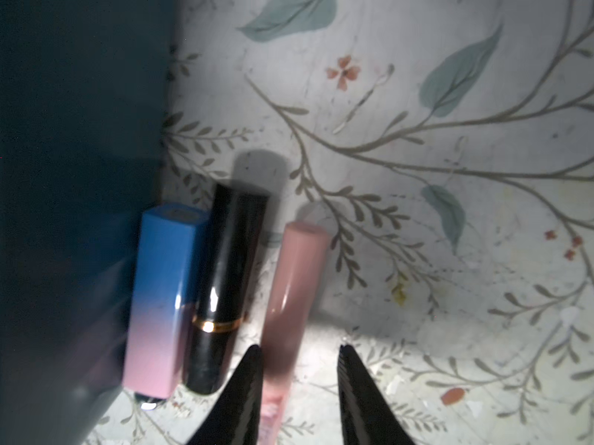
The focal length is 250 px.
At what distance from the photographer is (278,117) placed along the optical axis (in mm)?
94

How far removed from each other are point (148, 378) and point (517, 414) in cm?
15.7

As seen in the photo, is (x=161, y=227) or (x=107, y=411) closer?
(x=161, y=227)

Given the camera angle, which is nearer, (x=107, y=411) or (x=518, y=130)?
(x=518, y=130)

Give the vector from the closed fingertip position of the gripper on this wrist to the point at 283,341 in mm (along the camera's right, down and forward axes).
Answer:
(-8, -7, 0)

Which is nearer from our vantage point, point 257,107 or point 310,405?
point 257,107

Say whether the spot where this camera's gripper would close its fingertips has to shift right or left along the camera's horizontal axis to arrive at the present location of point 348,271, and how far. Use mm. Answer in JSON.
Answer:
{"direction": "right", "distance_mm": 18}

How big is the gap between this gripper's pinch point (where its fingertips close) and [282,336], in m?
0.012

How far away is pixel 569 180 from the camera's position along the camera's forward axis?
87 millimetres

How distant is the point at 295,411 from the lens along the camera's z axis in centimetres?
12.1

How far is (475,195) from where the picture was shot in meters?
0.092

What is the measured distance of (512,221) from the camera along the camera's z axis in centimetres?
9.2

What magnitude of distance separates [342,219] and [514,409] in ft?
0.362

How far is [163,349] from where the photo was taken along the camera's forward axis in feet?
0.318

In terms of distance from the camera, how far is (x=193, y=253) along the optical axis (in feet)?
0.293

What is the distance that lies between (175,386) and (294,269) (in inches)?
2.67

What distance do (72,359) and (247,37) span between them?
11.1 centimetres

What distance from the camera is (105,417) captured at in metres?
0.134

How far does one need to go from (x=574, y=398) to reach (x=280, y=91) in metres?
0.170

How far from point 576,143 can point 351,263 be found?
0.290ft

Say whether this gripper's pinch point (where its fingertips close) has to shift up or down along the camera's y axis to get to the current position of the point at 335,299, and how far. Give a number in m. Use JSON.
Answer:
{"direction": "up", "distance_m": 0.019}

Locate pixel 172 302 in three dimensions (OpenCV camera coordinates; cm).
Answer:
(-4.5, 2.7, 9.2)

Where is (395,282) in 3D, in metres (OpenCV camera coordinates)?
(0.040, 0.023, 0.102)

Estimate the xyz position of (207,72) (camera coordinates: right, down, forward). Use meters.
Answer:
(-0.033, -0.052, 0.093)

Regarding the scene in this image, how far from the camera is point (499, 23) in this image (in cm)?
8.0
